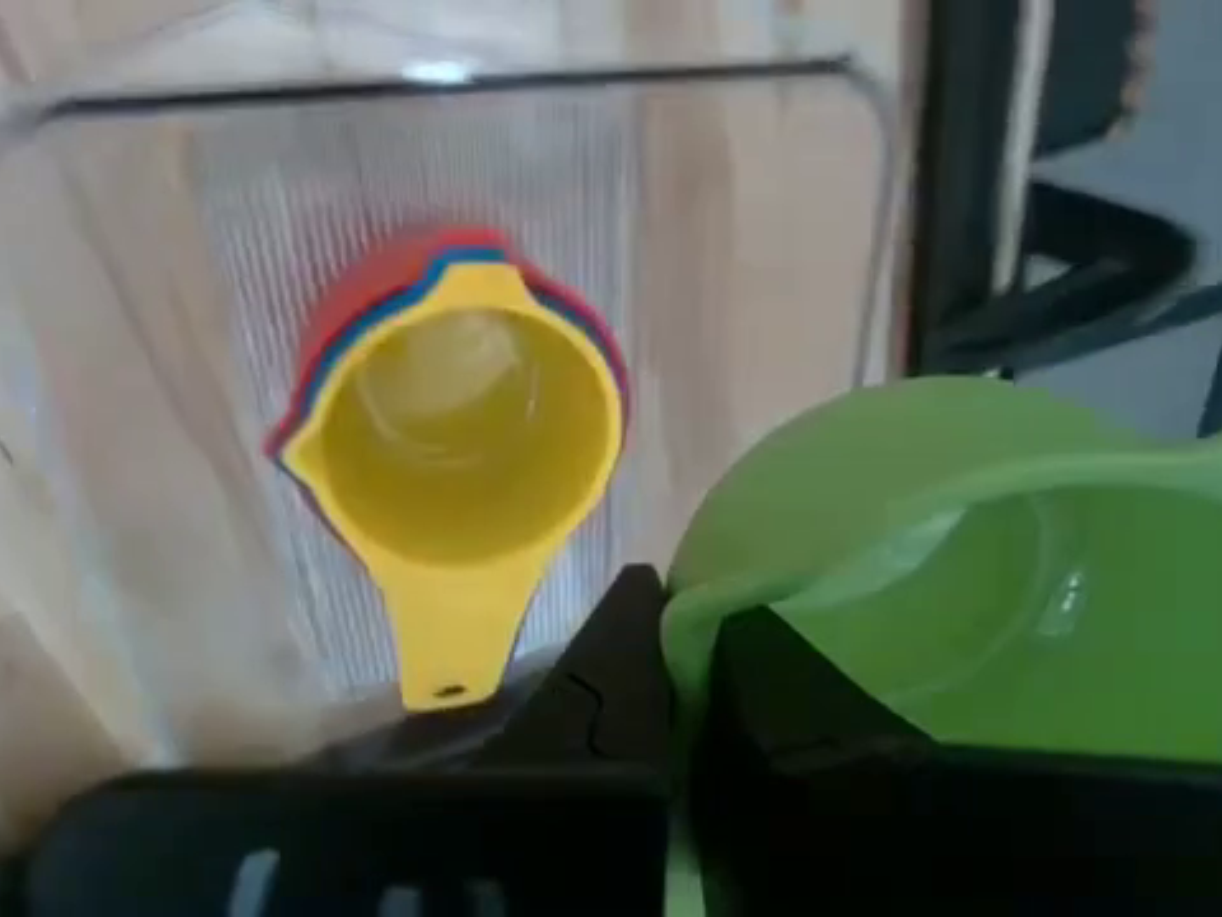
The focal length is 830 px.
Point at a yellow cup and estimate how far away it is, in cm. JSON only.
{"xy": [449, 449], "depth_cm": 24.5}
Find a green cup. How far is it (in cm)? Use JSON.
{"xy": [1088, 589], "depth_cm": 12.1}
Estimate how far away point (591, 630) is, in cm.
8.4
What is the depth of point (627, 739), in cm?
6.3
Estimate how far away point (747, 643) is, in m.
0.081
